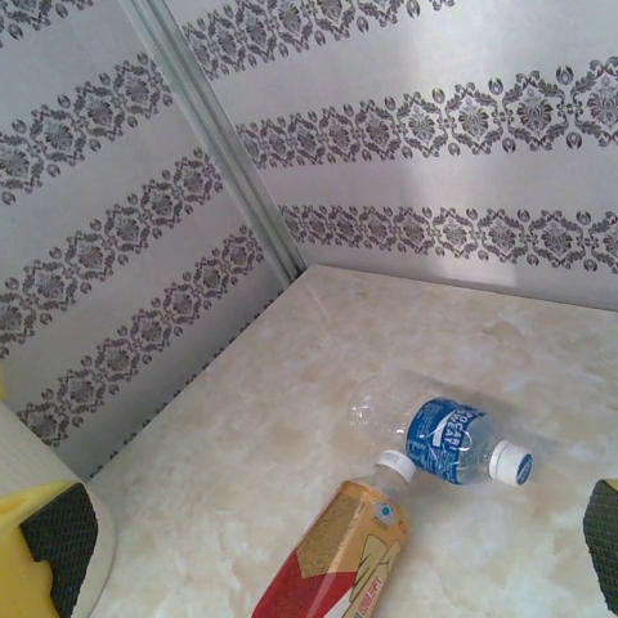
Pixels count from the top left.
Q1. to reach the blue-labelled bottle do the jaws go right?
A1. yes

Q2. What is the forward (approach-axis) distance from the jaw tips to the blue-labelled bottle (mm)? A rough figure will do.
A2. 243

